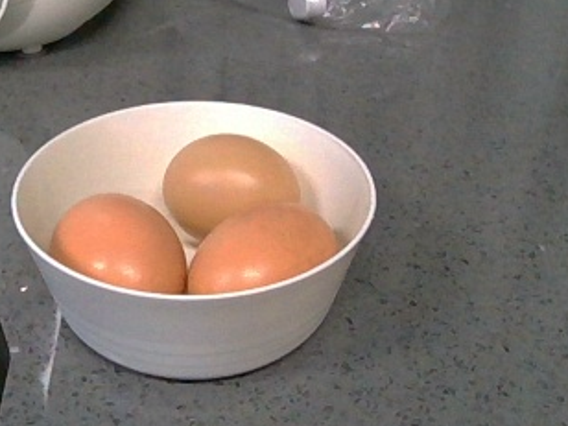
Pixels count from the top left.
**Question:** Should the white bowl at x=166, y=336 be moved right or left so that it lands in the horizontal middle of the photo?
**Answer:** Right.

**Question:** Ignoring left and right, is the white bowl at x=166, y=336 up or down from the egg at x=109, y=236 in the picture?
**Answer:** Down.

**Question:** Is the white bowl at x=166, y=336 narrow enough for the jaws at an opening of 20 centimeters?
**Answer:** Yep.

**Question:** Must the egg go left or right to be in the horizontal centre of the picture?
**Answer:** Right.

